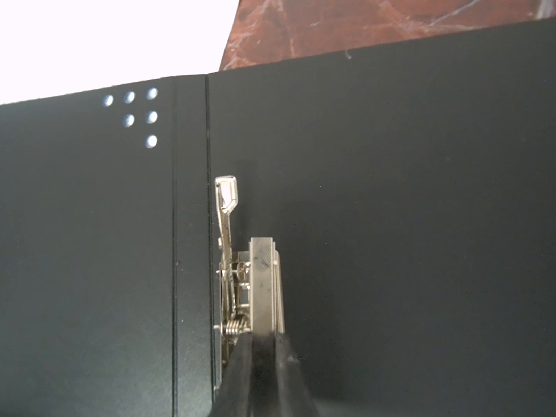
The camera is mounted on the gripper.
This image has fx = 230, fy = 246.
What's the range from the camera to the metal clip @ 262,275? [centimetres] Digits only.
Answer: 9.8
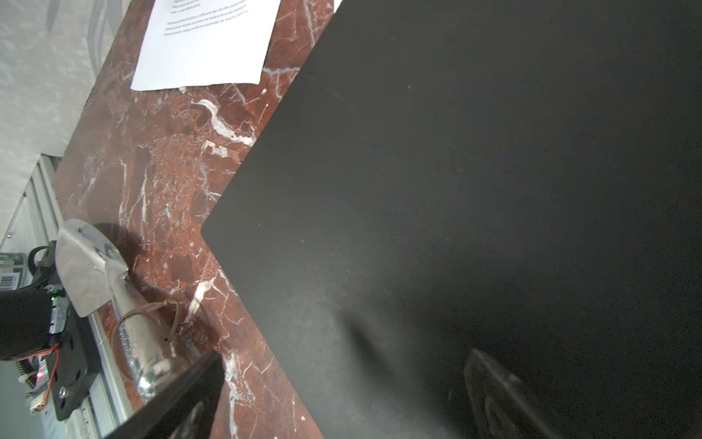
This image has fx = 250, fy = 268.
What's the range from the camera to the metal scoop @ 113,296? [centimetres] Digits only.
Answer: 21.3
